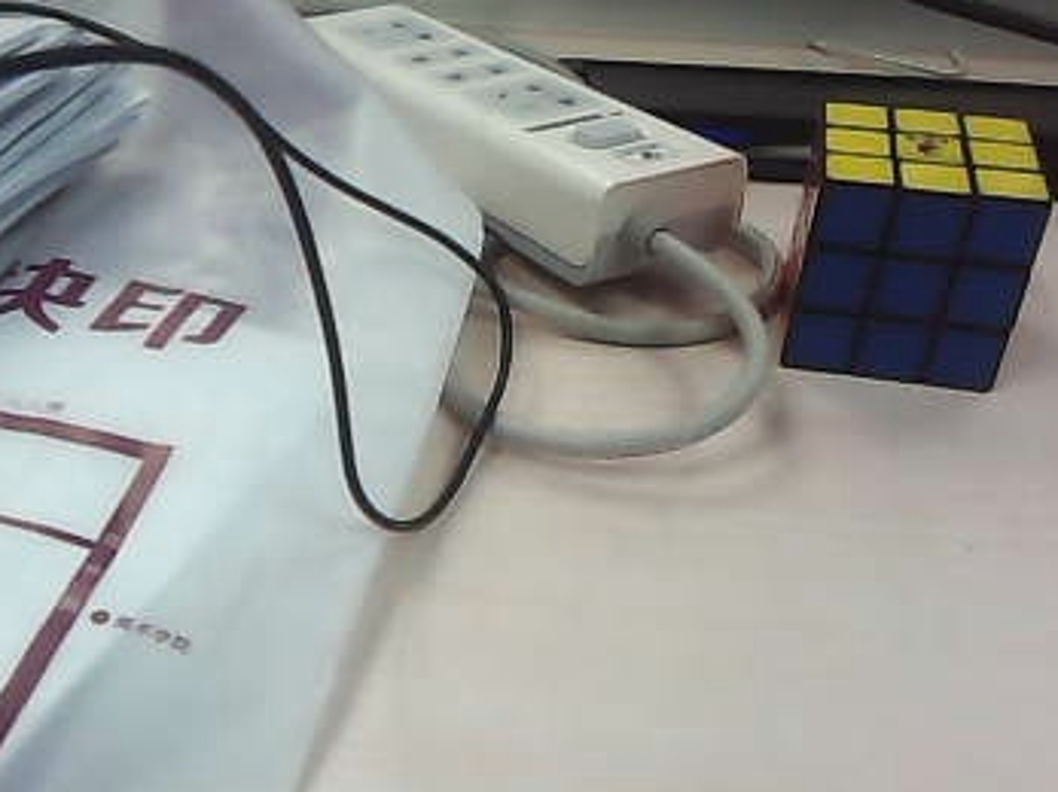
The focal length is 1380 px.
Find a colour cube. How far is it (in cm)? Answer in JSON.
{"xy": [928, 205], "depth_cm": 36.2}
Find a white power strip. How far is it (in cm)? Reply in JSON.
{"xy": [574, 175], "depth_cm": 40.4}
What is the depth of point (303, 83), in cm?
41.9
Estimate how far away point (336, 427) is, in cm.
32.7
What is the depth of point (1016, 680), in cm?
29.8
